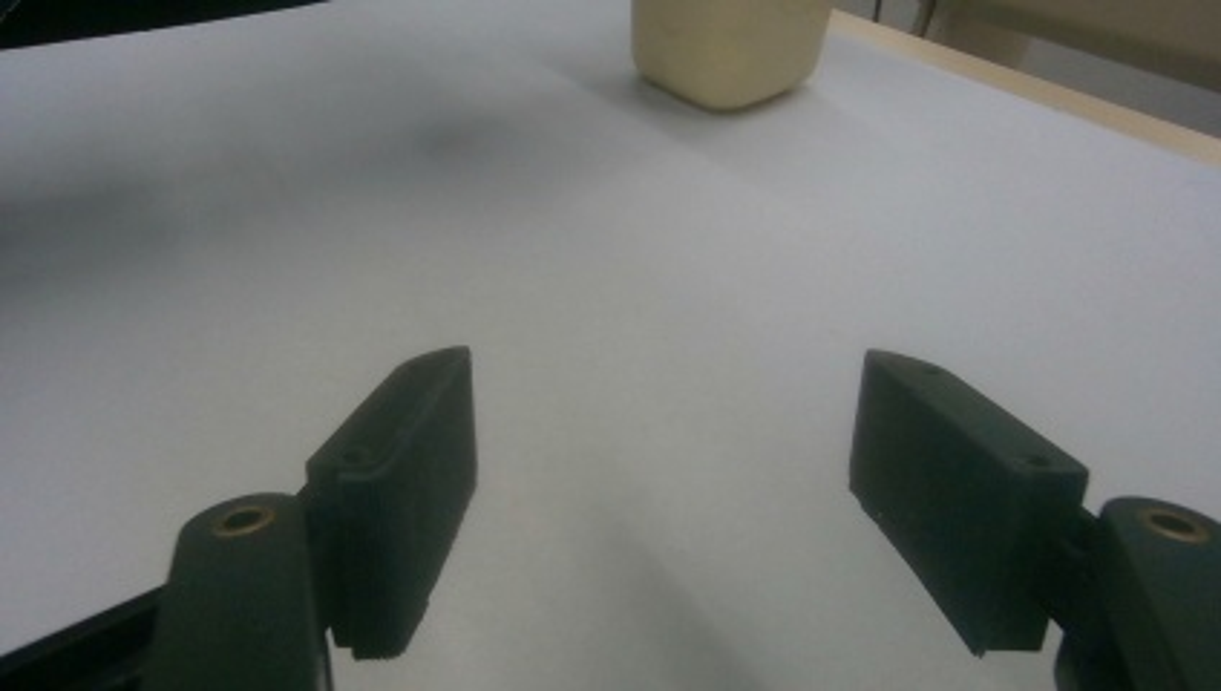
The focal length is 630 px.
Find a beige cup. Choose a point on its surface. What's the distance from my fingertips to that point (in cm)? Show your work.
Where the fingertips would meet: at (659, 382), depth ≈ 11.2 cm
Beige cup: at (727, 50), depth ≈ 29.7 cm
Ahead = object depth - fingertip depth = 29.7 - 11.2 = 18.5 cm
Right of the fingertips ≈ 4.7 cm
Down from the fingertips ≈ -14.7 cm
Distance = √(ahead² + right² + down²) = √(18.5² + 4.7² + (-14.7)²) = 24.1 cm
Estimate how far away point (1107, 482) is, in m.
0.172
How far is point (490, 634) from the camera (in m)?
0.142
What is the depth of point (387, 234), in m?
0.249
